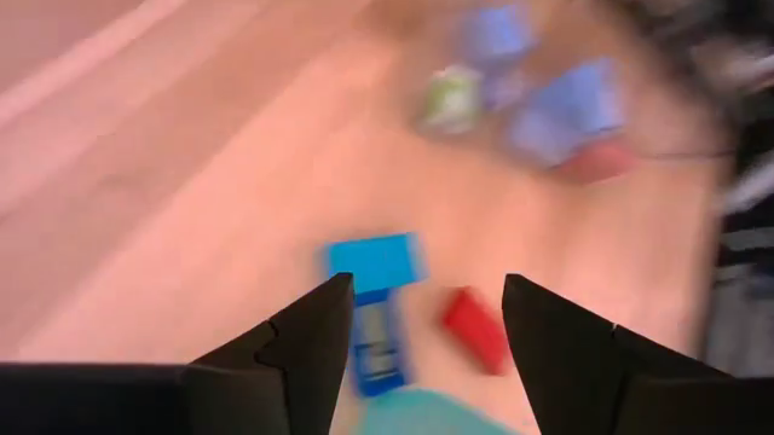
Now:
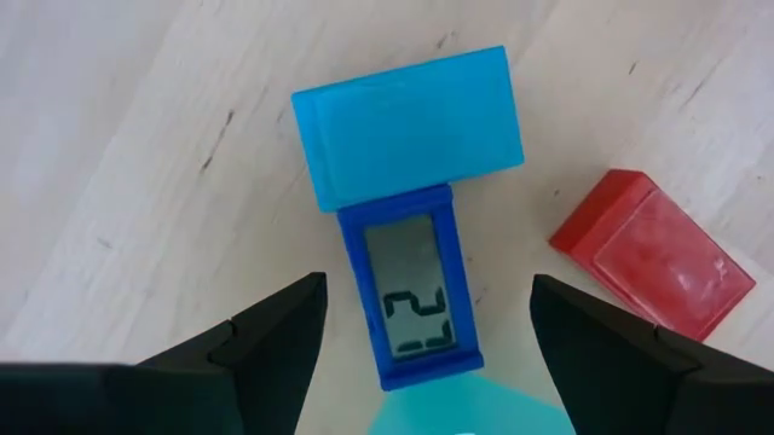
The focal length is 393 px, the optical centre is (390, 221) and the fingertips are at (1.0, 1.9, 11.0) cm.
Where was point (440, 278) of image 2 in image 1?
[385, 336]
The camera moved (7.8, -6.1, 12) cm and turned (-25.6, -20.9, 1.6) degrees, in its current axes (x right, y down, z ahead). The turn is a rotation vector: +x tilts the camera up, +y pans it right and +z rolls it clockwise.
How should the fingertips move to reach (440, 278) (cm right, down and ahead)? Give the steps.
Match in image 1: (385, 336)
Lens distortion: small
Corrected for the turn = (385, 336) rotated by (25.6, 20.9, -1.6) degrees = (536, 154)
Parallax in y = 154 − 278 = -124 px
Pixels from centre = 154 − 221 = -67 px
Depth = (focal length × move down − pixels from centre × move ahead) ÷ parallax = (393 × (-6.1) − (-67) × 12) ÷ (-124) = (-2397.3 − (-804)) ÷ (-124) = -1593.3 ÷ (-124) = 12.8 cm
Right of the camera = (x − centre x) × depth ÷ focal length = (440 − 390) × 12.8 ÷ 393 = 1.6 cm
Down from the camera = (y − centre y) × depth ÷ focal length = (278 − 221) × 12.8 ÷ 393 = 1.9 cm
Offset = (right, down, depth) − fingertips = (1.6, 1.9, 12.8) − (1.0, 1.9, 11.0) = (0.6, 0.0, 1.8) cm
Between the fingers? no
